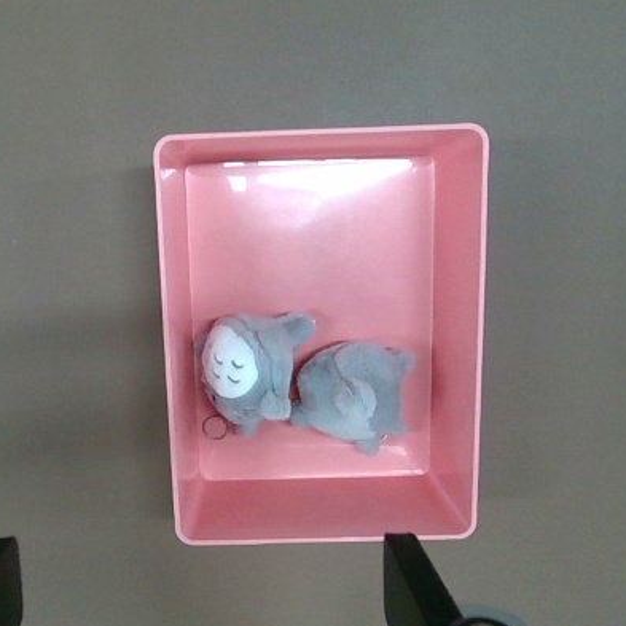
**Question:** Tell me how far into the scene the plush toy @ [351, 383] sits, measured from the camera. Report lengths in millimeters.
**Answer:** around 494 millimeters

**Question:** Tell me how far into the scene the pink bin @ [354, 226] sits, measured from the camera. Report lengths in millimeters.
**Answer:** around 548 millimeters

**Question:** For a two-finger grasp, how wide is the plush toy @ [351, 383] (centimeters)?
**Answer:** around 8.6 centimeters

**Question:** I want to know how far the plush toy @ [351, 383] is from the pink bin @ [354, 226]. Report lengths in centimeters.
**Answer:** around 14.4 centimeters

